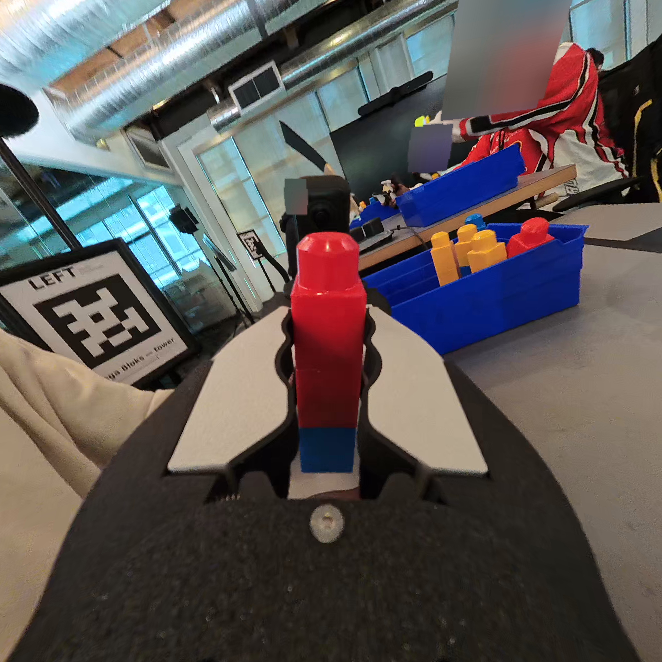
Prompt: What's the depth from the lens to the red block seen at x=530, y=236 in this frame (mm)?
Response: It's roughly 331 millimeters from the lens.

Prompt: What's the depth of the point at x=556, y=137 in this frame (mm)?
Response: It's roughly 942 millimeters from the lens.

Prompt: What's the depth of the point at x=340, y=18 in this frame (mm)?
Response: It's roughly 3493 millimeters from the lens.

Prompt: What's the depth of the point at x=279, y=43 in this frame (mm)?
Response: It's roughly 3572 millimeters from the lens.

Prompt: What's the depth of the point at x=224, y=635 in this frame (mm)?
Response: It's roughly 38 millimeters from the lens.

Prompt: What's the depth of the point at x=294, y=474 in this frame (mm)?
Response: It's roughly 314 millimeters from the lens.

